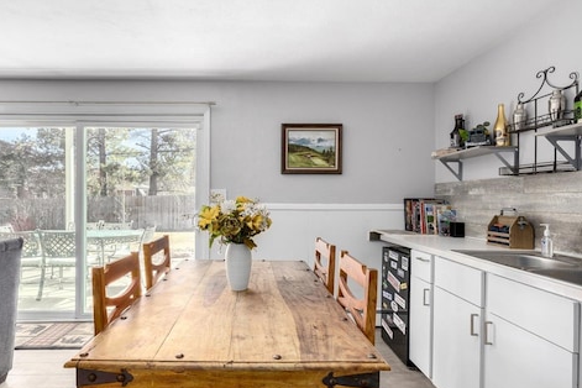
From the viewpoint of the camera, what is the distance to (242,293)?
1692 millimetres

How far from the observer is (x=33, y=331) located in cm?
324

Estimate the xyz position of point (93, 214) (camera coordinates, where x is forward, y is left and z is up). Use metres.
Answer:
(3.63, 1.97, -0.20)

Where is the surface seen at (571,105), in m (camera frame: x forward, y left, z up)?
(2.31, -1.55, 0.49)

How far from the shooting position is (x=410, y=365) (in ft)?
9.52

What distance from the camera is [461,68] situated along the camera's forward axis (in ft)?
11.4

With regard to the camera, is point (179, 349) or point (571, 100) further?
point (571, 100)

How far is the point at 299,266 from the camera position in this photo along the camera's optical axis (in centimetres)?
234

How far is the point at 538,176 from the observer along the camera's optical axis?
2.54m

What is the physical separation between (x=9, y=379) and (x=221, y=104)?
2792 mm

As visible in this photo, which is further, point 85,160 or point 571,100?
point 85,160

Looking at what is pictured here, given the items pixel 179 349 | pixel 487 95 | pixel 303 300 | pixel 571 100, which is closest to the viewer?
pixel 179 349

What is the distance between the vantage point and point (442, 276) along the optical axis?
7.99ft

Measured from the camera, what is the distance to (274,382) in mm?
996

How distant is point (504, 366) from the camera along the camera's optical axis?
1.85 meters

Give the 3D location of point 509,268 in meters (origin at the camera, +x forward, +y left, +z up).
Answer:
(1.81, -0.97, -0.34)

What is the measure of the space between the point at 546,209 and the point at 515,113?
656mm

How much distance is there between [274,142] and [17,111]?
98.5 inches

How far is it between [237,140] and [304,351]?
2.86 m

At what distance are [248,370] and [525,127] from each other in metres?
2.37

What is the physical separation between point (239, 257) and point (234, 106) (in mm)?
2321

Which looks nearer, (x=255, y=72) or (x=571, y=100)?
(x=571, y=100)

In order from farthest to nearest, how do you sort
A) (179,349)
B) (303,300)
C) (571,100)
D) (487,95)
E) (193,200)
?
(193,200) → (487,95) → (571,100) → (303,300) → (179,349)
